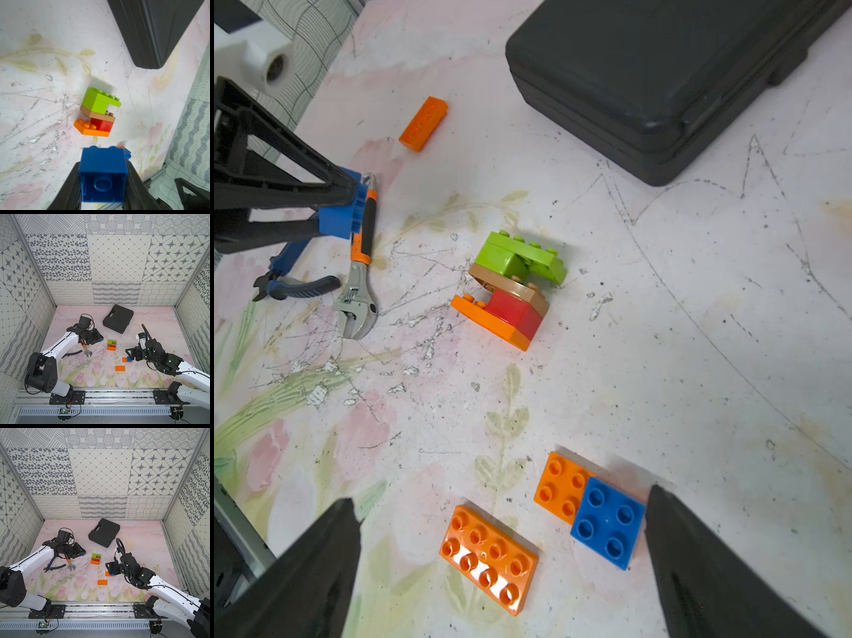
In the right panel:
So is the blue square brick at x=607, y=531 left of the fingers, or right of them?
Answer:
right
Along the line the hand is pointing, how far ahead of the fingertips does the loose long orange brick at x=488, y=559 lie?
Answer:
7.8 centimetres
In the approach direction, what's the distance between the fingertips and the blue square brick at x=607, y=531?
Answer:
6.1 centimetres
